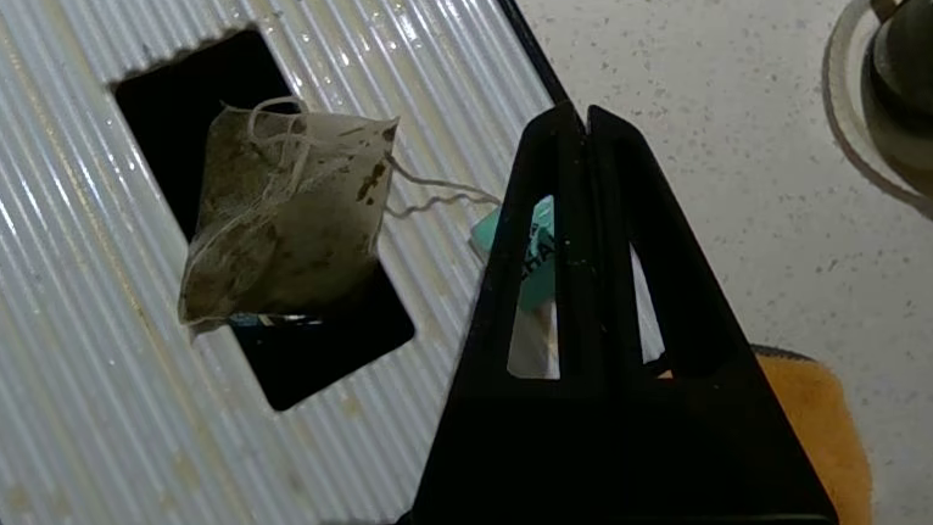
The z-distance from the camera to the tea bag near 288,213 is six inches.
